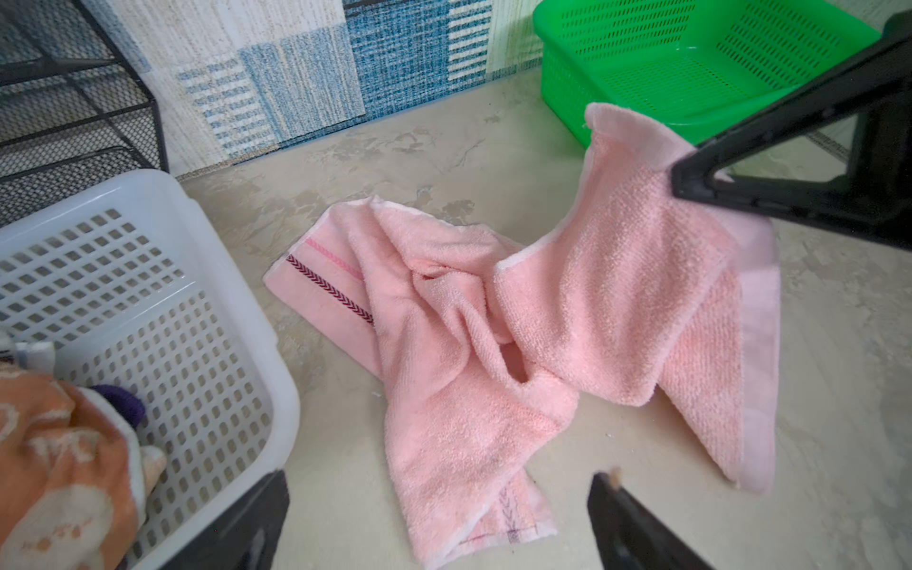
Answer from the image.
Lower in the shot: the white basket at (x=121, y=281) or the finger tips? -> the finger tips
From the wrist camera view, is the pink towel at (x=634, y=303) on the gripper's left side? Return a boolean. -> false
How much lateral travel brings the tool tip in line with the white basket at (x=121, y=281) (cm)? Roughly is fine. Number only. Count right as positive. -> -28
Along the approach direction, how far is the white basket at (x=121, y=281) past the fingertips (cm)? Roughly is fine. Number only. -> 20
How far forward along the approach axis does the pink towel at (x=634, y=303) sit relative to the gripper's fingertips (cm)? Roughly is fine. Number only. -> 10
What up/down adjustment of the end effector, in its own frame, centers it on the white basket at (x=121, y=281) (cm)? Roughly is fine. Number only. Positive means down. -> 5
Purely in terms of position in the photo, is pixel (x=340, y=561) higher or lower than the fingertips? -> lower
